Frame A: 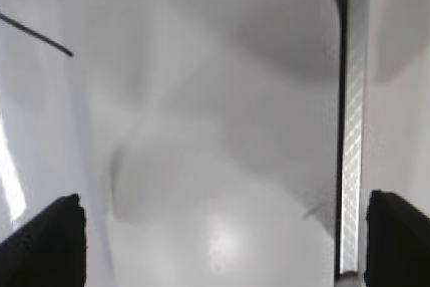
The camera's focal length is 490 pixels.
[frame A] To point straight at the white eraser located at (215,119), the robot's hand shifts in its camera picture up.
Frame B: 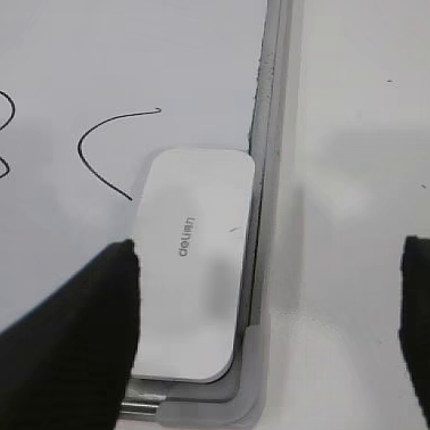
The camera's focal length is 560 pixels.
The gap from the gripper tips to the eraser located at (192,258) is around 17.8cm.
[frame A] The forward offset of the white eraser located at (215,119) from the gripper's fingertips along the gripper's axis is 0.9cm.
